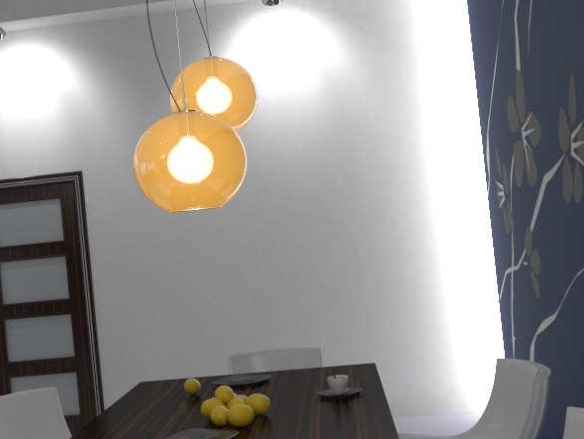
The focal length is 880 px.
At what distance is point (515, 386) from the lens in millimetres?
3714

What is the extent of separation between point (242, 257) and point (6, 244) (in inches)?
73.3

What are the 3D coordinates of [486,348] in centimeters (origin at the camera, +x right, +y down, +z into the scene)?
(141, 94, 653)

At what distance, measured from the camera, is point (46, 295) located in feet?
22.0

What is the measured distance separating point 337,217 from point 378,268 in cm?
48

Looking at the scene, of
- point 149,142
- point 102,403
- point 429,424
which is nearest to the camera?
point 149,142

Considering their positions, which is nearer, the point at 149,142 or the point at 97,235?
the point at 149,142

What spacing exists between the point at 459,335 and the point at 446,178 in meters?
1.15

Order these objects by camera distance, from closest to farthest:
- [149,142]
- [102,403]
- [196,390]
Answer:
[149,142] < [196,390] < [102,403]

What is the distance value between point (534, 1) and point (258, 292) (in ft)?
10.1

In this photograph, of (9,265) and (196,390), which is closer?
(196,390)

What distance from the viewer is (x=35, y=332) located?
22.0ft

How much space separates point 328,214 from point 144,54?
1.86 metres

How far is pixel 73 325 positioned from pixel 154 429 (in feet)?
12.5

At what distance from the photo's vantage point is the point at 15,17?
21.0 feet

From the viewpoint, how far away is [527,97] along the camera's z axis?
4.77 meters

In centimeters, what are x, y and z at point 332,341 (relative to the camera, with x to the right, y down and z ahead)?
(30, 91, 658)

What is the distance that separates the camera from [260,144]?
662 cm

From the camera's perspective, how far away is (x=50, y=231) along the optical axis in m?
6.72

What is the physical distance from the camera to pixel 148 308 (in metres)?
6.64

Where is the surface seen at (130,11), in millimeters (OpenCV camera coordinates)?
(-1216, -1563, 6526)

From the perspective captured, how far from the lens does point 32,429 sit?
13.2 ft

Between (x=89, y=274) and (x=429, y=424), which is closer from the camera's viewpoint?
(x=429, y=424)
